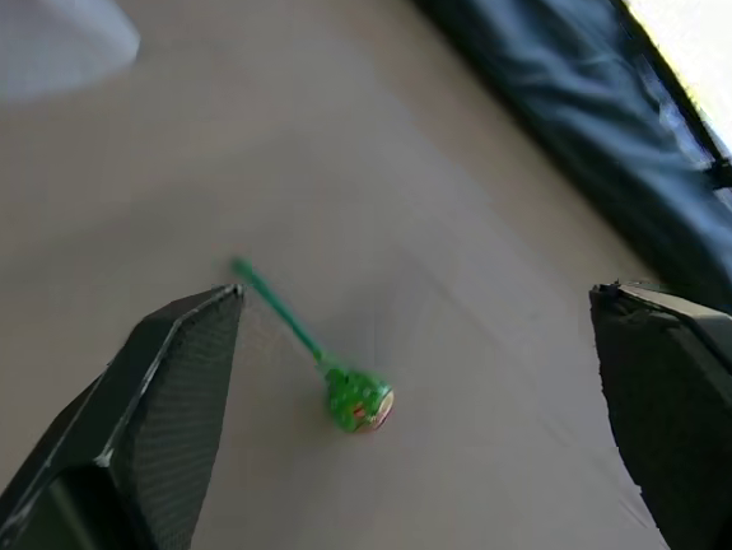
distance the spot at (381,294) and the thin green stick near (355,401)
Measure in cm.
6.9 cm.
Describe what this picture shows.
A green-wrapped lollipop with a green stick lies on a plain pale surface between two dark gripper fingers, with dark, wrinkled material at the upper right and part of a whitish object at the upper left.
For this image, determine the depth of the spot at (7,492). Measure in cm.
5.8 cm.
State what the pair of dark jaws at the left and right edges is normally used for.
They are used for grasping and holding objects.
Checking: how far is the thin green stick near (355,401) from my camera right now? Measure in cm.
19.0 cm.
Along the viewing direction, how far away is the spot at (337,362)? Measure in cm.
21.4 cm.
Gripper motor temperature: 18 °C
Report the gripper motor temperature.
18 °C
